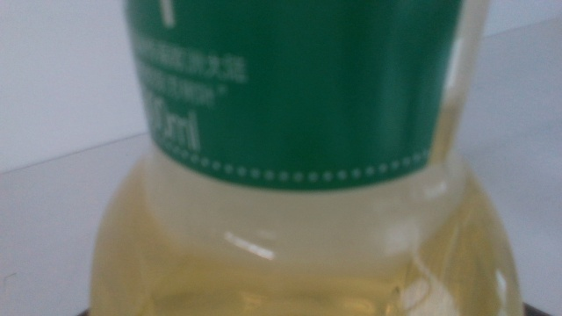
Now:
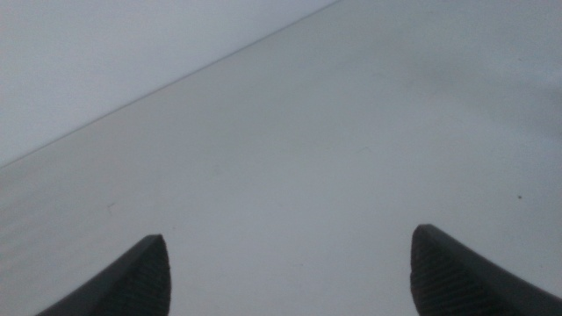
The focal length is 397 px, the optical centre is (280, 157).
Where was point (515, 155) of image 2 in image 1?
out of view
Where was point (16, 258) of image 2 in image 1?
out of view
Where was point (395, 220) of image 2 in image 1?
out of view
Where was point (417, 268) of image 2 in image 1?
on the gripper
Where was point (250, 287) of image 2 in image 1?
out of view
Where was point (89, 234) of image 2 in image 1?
out of view
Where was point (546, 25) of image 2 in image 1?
out of view
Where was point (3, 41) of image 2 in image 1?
out of view
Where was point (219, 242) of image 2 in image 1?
out of view
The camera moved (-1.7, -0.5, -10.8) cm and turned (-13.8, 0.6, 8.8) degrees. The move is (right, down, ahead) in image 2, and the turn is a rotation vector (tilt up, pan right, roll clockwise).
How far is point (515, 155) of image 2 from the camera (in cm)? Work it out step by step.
Same point in image 1: out of view, so can't triangulate
Depth by eye ~ 42.2 cm
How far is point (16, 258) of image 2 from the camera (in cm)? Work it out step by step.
Same point in image 1: out of view, so can't triangulate
Depth by eye ~ 42.0 cm
